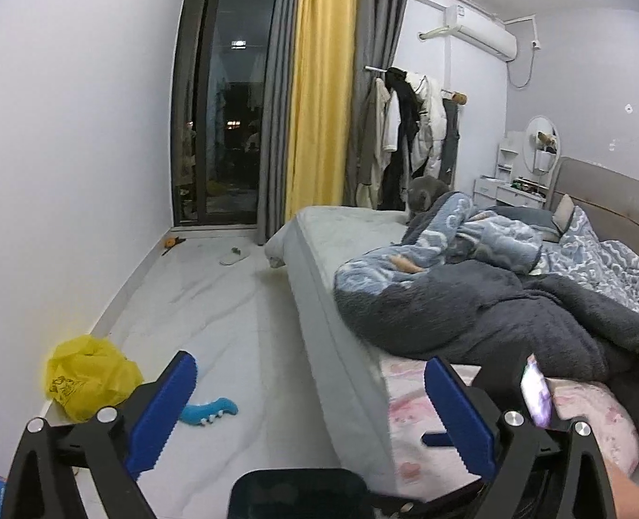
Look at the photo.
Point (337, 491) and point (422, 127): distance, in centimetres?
218.2 centimetres
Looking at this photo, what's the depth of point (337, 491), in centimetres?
40.1 centimetres
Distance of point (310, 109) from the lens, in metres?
1.791 metres
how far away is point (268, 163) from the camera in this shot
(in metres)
1.872 metres
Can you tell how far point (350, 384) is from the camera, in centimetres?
47.1 centimetres
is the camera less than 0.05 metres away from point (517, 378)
No
